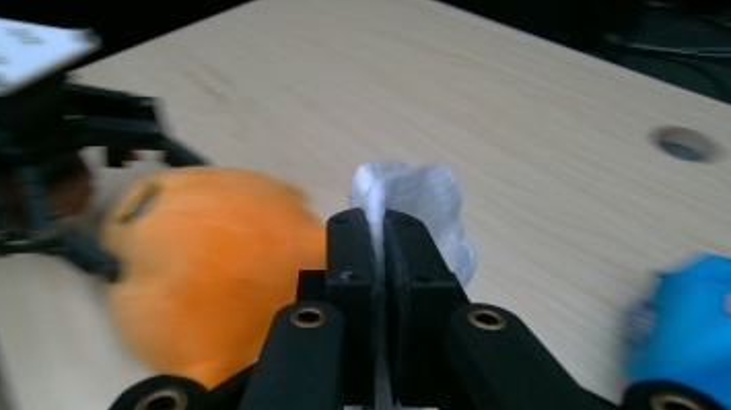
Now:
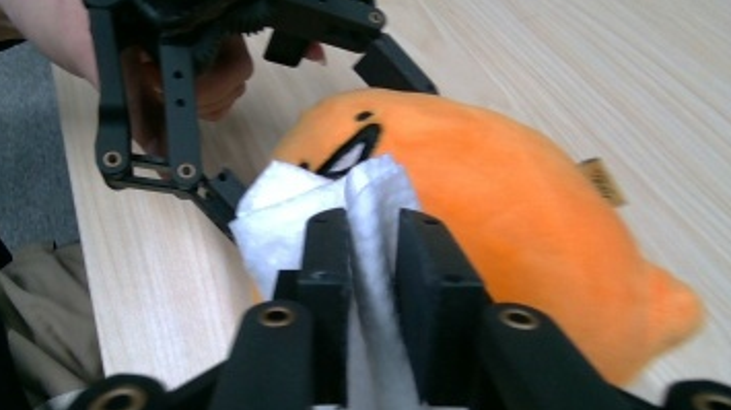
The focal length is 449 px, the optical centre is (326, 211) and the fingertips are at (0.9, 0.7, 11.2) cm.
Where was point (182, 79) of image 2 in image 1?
[37, 184]
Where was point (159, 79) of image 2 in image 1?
[20, 187]
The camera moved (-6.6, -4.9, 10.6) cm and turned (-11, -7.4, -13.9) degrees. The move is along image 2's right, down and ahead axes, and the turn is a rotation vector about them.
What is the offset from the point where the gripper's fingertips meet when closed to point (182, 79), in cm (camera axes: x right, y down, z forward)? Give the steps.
Match in image 1: (37, 184)
Lens distortion: small
Corrected for the turn = (37, 184) rotated by (11, 7.4, 13.9) degrees = (127, 40)
Parallax in x = 127 - 182 = -55 px
Pixels from centre = 127 - 326 = -199 px
Depth = (focal length * move right - pixels from centre * move ahead) / parallax = (449 * (-6.6) - (-199) * 10.6) / (-55) = (-2963.4 - (-2109.4)) / (-55) = -854 / (-55) = 15.5 cm
Right of the camera = (x - centre x) * depth / focal length = (182 - 326) * 15.5 / 449 = -5.0 cm
Down from the camera = (y - centre y) * depth / focal length = (79 - 211) * 15.5 / 449 = -4.6 cm
From the fingertips = (right, down, depth) - fingertips = (-5.0, -4.6, 15.5) - (0.9, 0.7, 11.2) = (-5.9, -5.3, 4.3) cm
Between the fingers? no
